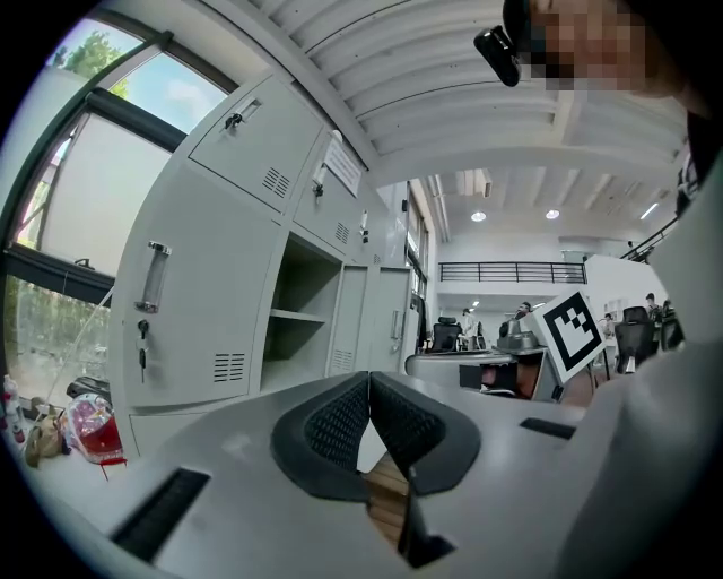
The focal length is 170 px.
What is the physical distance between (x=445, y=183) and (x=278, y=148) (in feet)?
17.721

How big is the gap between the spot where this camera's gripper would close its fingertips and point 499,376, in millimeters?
117

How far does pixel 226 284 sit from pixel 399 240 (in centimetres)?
112.3

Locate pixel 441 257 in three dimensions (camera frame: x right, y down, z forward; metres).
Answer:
(2.967, -1.228, 6.197)

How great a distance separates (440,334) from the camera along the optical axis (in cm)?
294.3

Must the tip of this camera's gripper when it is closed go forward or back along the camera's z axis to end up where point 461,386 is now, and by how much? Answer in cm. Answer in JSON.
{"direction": "forward", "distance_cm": 2.1}

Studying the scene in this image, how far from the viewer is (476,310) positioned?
5.369 m

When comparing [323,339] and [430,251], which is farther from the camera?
[430,251]

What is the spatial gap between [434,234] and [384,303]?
20.147 feet

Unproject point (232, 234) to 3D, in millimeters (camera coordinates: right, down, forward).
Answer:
(-267, -110, 287)

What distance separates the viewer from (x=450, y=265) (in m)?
6.056

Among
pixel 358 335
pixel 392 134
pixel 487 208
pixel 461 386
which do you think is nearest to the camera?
pixel 461 386

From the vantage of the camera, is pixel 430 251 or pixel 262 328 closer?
pixel 262 328

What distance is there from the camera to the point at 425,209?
4.867 m

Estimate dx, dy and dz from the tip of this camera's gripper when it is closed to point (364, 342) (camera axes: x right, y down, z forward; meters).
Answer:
(-0.007, 0.121, 0.437)

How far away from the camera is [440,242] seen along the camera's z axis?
20.493 feet

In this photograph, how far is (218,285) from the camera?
27.0 cm

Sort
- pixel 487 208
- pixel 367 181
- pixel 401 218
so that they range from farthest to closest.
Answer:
pixel 487 208 > pixel 401 218 > pixel 367 181

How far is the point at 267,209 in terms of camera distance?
0.356 m

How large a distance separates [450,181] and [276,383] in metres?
5.720

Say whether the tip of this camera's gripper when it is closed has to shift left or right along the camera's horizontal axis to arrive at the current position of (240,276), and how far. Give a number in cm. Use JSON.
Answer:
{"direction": "left", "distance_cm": 26.6}

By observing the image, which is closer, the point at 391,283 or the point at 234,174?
the point at 234,174

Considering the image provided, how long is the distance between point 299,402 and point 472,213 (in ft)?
22.161

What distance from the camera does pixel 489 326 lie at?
4.977 m

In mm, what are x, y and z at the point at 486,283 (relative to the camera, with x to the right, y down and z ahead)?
(4328, -207, 5305)

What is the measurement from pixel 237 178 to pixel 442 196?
5583 millimetres

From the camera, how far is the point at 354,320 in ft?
1.897
